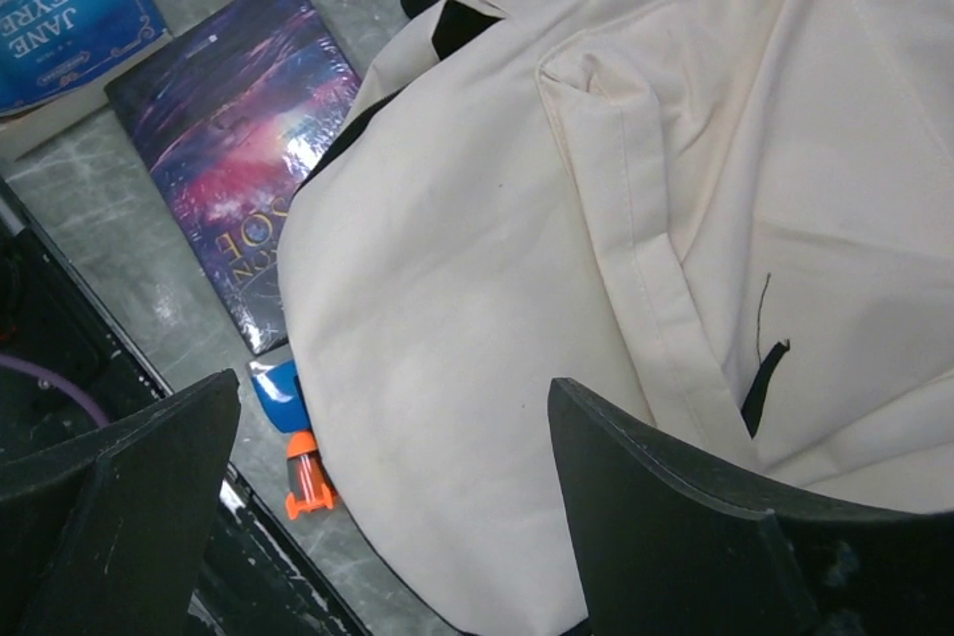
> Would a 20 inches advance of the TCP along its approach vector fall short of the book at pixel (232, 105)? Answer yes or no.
no
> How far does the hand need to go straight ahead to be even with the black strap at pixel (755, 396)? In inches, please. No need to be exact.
3
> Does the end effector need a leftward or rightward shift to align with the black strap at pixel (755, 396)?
right
